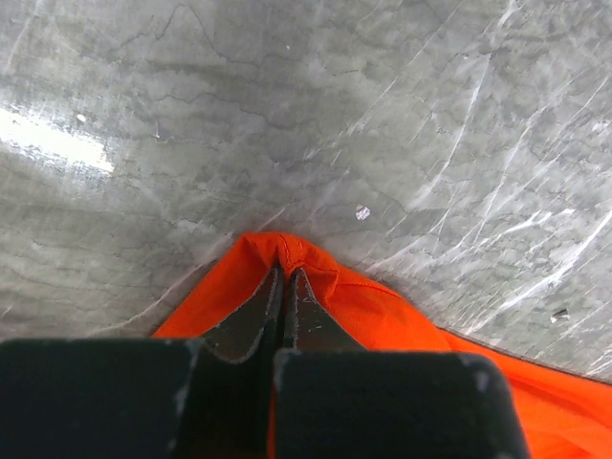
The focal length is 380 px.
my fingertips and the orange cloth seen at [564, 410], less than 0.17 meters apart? no
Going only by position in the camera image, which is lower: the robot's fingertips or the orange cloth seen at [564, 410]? the orange cloth seen at [564, 410]
